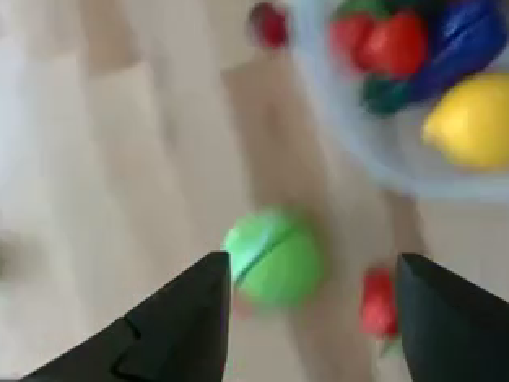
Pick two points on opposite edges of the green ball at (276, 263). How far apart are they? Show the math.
True size ≈ 5.2 cm
Opposite edges: (264, 209), (287, 307)
Apparent size = √((287 - 264)² + (307 - 209)²) = 101 px
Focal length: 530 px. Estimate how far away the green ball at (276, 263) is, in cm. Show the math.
Distance = focal length × true size / apparent size = 530 × 5.2 / 101 = 27.3 cm
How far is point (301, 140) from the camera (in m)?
0.288
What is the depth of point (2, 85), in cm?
33.2
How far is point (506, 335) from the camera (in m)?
0.070
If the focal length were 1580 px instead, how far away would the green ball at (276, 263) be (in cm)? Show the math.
Distance = focal length × true size / apparent size = 1580 × 5.2 / 101 = 81.3 cm
